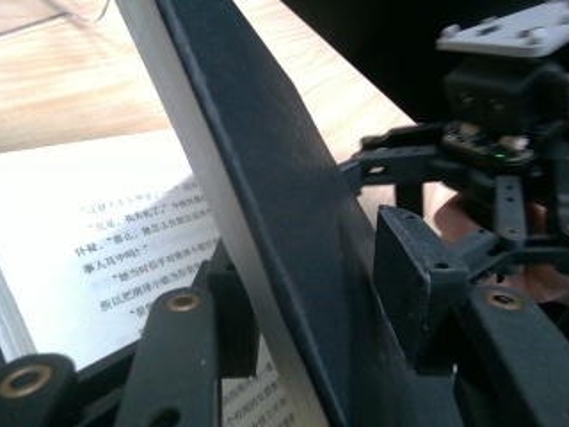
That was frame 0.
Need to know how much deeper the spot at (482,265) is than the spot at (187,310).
roughly 3.4 in
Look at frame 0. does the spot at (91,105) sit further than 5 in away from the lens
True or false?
true
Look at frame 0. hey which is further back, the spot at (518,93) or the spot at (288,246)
the spot at (518,93)
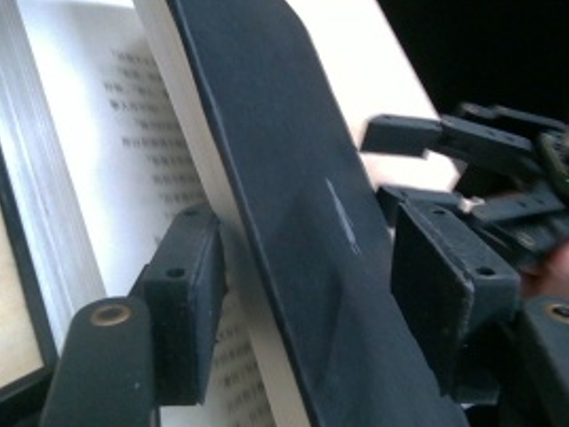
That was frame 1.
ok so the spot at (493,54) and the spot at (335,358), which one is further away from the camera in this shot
the spot at (493,54)
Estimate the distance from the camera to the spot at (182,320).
roughly 2.8 in
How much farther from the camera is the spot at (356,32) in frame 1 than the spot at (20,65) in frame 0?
8.2 in
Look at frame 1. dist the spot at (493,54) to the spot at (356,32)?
roughly 12.3 in
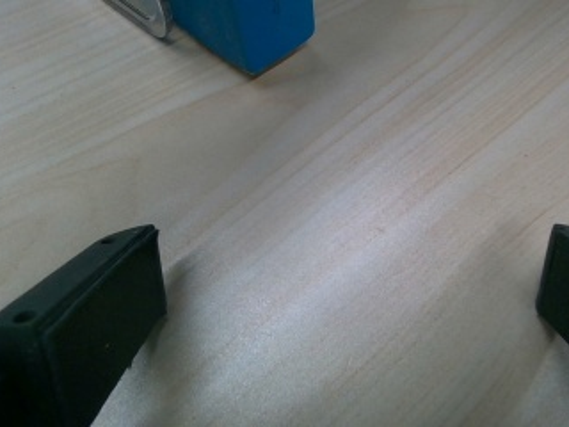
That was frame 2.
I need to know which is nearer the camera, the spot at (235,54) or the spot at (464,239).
the spot at (464,239)
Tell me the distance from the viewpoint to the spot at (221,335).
roughly 3.8 in
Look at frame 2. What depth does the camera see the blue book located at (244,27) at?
roughly 4.6 in
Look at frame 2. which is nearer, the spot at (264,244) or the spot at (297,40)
the spot at (264,244)
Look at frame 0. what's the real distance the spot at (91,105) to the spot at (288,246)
roughly 7.7 in
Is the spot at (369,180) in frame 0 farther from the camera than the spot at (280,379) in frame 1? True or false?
true
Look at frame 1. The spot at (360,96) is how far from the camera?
roughly 14.4 in
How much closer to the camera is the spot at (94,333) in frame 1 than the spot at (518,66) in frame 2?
2.8 in
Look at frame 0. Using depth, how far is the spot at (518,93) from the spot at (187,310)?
roughly 7.0 in
